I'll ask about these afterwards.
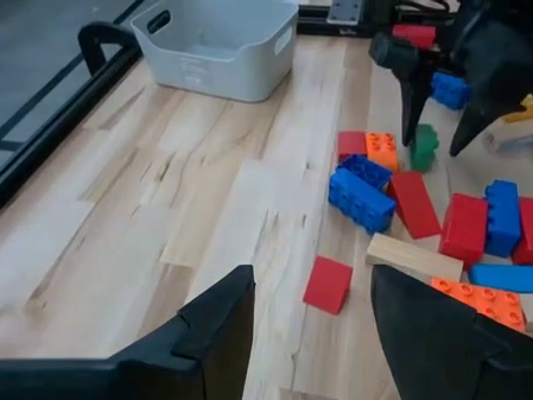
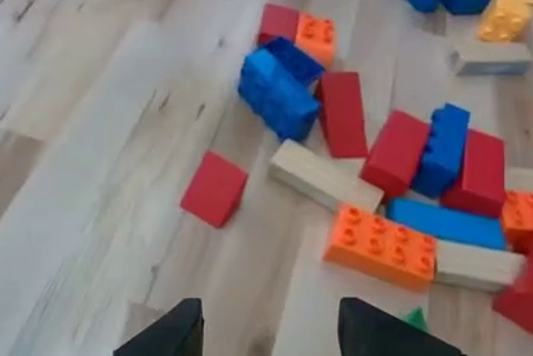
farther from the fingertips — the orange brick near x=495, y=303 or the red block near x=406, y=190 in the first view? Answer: the red block
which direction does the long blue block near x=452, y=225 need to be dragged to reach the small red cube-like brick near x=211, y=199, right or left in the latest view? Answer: left
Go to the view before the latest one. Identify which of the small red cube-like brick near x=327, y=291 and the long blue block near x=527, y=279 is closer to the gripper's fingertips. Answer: the small red cube-like brick
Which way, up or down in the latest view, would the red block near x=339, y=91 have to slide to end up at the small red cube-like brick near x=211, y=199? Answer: down
